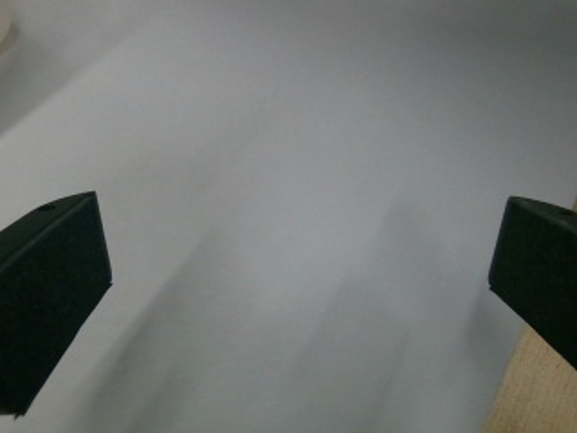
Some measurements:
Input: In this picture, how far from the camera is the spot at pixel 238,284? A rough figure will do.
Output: 5 inches
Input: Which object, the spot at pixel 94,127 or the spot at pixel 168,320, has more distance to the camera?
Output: The spot at pixel 94,127
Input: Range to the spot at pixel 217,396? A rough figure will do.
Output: 4 inches
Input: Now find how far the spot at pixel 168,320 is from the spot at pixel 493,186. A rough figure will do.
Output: 5 inches
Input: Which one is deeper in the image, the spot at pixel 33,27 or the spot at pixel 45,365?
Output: The spot at pixel 33,27
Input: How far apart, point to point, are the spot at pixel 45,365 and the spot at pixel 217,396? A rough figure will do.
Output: 2 inches
